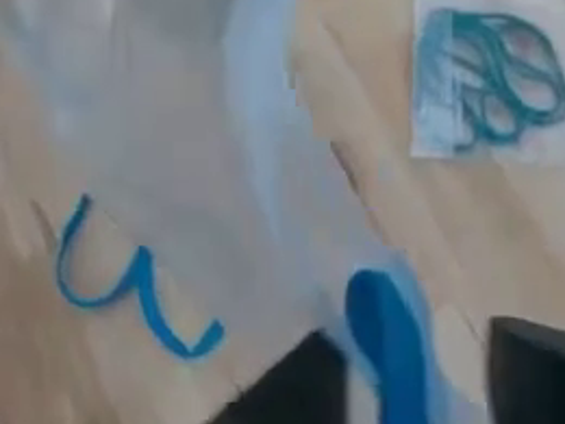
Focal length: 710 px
Input: Tell me how far into the scene the spot at [187, 303] sits, measured from the camera.
Output: About 311 mm.
Input: Estimate, in the real 3D scene, the distance from the spot at [7, 285] to the spot at [187, 303].
Output: About 77 mm.
Input: What's the distance from my viewpoint to the spot at [7, 285]?
Output: About 314 mm.
Input: How far away from the viewer does the spot at [7, 94] sit?
Output: About 352 mm.
Input: What's the distance to the spot at [51, 177] from the camera position?
Output: About 335 mm.
Input: Estimate how far from the lens the spot at [14, 290] is.
Output: About 314 mm.
Input: The spot at [51, 177] and the spot at [7, 94]: distance?
Output: About 51 mm.
Input: Any idea how far the spot at [479, 33] is from the spot at [14, 290]?
Output: About 259 mm.
